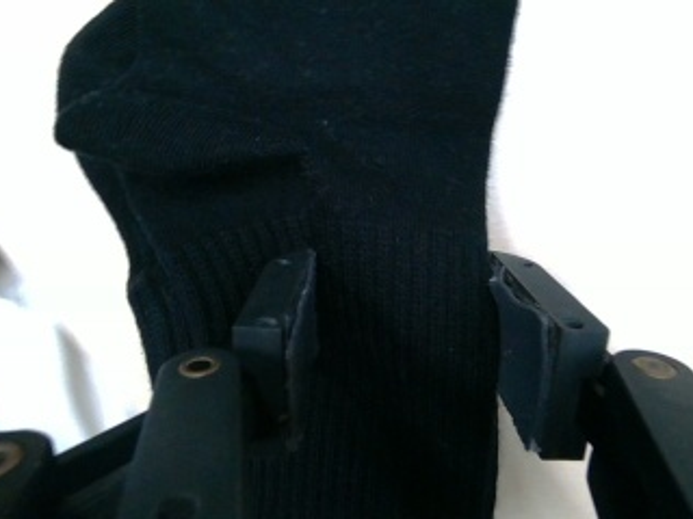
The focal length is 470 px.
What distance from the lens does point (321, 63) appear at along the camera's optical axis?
9.3 centimetres

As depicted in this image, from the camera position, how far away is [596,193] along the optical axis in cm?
11.0

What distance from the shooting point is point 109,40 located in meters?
0.097

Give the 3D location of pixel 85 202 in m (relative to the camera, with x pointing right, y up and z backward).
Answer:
(-0.067, 0.015, -0.123)

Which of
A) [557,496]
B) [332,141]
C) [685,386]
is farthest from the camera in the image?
[557,496]

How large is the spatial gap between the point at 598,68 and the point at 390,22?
0.052 m

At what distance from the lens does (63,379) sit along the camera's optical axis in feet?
0.607

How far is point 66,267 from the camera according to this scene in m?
0.126

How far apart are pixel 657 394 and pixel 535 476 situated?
56mm

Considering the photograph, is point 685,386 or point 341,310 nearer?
point 685,386

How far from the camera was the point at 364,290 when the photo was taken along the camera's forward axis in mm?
95

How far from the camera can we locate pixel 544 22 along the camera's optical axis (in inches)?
4.20

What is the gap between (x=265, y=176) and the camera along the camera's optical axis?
99 millimetres

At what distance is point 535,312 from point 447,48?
5.3 centimetres

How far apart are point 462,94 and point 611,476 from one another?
7.0 cm

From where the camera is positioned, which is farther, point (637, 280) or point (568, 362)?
point (637, 280)

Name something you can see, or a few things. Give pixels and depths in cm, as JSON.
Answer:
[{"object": "sock", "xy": [334, 130], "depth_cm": 9.5}]

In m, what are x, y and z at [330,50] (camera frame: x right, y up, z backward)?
(-0.003, 0.041, -0.093)
